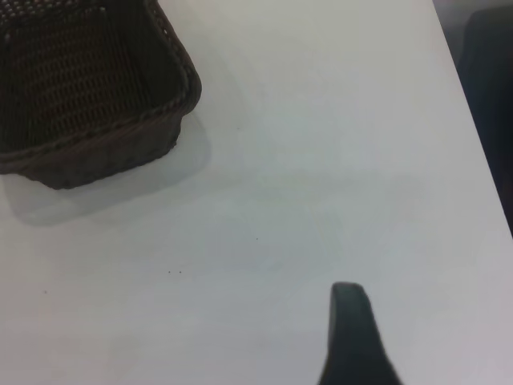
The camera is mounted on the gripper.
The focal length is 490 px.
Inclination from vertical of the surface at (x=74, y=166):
20 degrees
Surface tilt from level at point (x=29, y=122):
6 degrees
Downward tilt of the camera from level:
59 degrees
